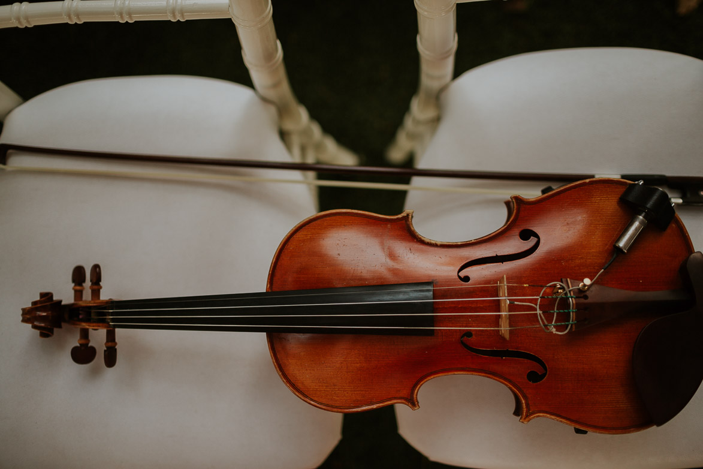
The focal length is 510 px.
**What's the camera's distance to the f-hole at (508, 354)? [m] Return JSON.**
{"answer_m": 0.403}

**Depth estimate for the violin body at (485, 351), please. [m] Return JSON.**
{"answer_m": 0.407}

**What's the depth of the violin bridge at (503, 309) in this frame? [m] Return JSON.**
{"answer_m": 0.399}

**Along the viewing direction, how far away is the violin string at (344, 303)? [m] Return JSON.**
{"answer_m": 0.402}

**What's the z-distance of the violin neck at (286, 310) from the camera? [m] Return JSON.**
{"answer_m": 0.401}

